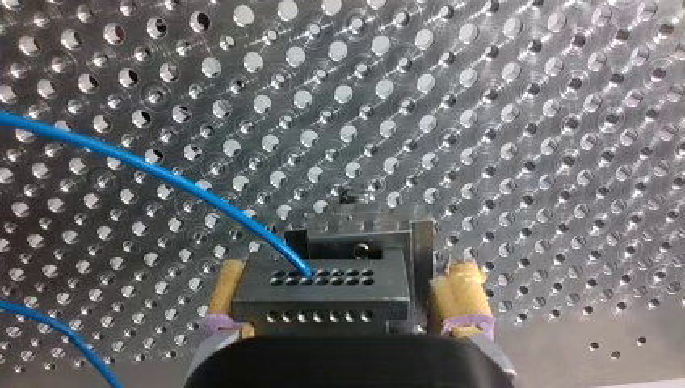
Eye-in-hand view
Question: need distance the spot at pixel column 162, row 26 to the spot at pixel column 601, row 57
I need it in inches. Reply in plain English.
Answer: Measured point to point, the spot at pixel column 162, row 26 and the spot at pixel column 601, row 57 are 8.5 inches apart.

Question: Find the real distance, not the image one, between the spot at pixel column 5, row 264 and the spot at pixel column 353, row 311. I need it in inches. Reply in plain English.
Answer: The vector from the spot at pixel column 5, row 264 to the spot at pixel column 353, row 311 has a length of 10.4 inches.

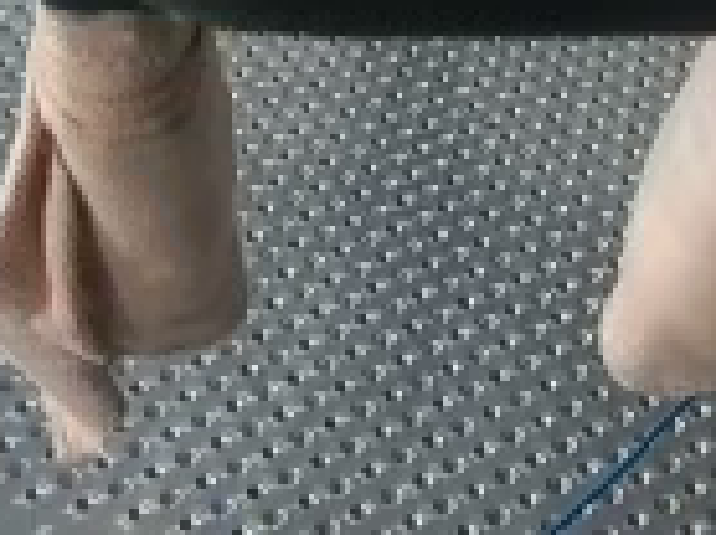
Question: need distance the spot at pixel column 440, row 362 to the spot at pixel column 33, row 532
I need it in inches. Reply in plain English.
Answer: Measured point to point, the spot at pixel column 440, row 362 and the spot at pixel column 33, row 532 are 7.0 inches apart.

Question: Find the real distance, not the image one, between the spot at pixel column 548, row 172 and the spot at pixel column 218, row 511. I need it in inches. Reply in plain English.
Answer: The vector from the spot at pixel column 548, row 172 to the spot at pixel column 218, row 511 has a length of 9.7 inches.

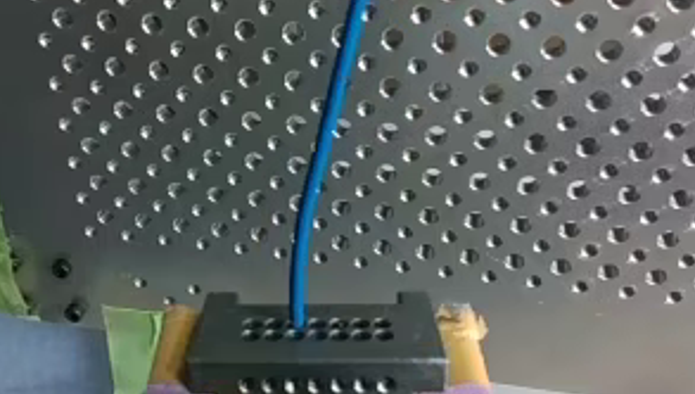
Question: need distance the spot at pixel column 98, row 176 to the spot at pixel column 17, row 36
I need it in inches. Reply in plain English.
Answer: Measured point to point, the spot at pixel column 98, row 176 and the spot at pixel column 17, row 36 are 2.9 inches apart.

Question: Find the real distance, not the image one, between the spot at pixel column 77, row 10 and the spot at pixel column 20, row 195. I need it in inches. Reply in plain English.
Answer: The vector from the spot at pixel column 77, row 10 to the spot at pixel column 20, row 195 has a length of 4.3 inches.

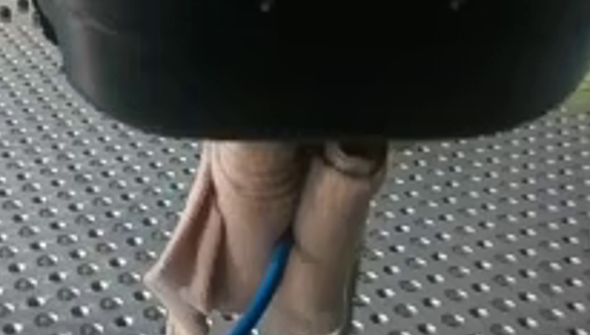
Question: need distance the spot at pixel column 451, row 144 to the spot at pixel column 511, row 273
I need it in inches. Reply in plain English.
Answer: Measured point to point, the spot at pixel column 451, row 144 and the spot at pixel column 511, row 273 are 5.6 inches apart.

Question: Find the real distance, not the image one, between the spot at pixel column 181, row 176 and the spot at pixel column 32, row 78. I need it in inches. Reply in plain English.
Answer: The vector from the spot at pixel column 181, row 176 to the spot at pixel column 32, row 78 has a length of 6.8 inches.

